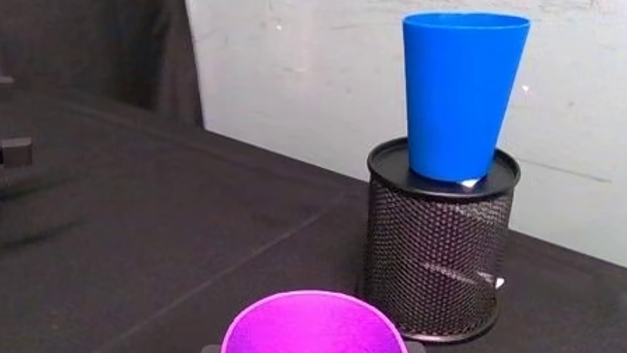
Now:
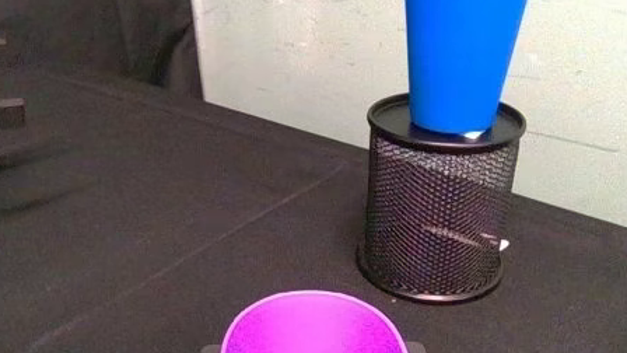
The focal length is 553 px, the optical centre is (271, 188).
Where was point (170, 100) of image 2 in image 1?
[170, 128]
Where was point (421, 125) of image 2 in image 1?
[420, 172]
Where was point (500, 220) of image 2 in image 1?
[495, 261]
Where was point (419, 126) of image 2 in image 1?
[417, 173]
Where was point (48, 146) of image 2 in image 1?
[51, 176]
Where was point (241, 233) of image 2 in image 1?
[243, 269]
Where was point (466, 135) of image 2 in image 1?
[463, 183]
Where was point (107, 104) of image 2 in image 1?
[108, 132]
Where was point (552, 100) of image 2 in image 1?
[545, 130]
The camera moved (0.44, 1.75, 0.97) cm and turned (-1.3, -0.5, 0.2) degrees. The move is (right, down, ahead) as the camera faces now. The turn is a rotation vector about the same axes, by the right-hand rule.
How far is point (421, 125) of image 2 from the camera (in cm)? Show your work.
Match in image 1: (420, 172)
Lens distortion: small
Corrected for the turn = (420, 172) rotated by (1.3, 0.5, -0.2) degrees = (425, 159)
Shift in y = 159 - 125 = 34 px
Pixels from centre = 159 - 188 = -29 px
Depth = (focal length * move down - pixels from centre * move ahead) / shift = (553 * 1.75 - (-29) * 0.97) / 34 = (967.75 - (-28.13)) / 34 = 995.88 / 34 = 29.3 cm
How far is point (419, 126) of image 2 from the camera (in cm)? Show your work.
Match in image 1: (417, 173)
Lens distortion: small
Corrected for the turn = (417, 173) rotated by (1.3, 0.5, -0.2) degrees = (422, 160)
Shift in y = 160 - 126 = 34 px
Pixels from centre = 160 - 188 = -28 px
Depth = (focal length * move down - pixels from centre * move ahead) / shift = (553 * 1.75 - (-28) * 0.97) / 34 = (967.75 - (-27.16)) / 34 = 994.91 / 34 = 29.3 cm
